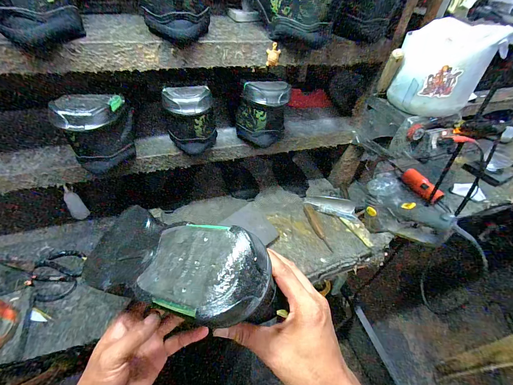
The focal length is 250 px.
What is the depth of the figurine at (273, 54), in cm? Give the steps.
Endpoints: (273, 41), (273, 66)
Physical size ~ 4.2 cm
Size in pixels = 66 - 41 = 25 px
Depth = focal length * physical size / size in pixels = 250 * 4.2 / 25 = 42.0 cm
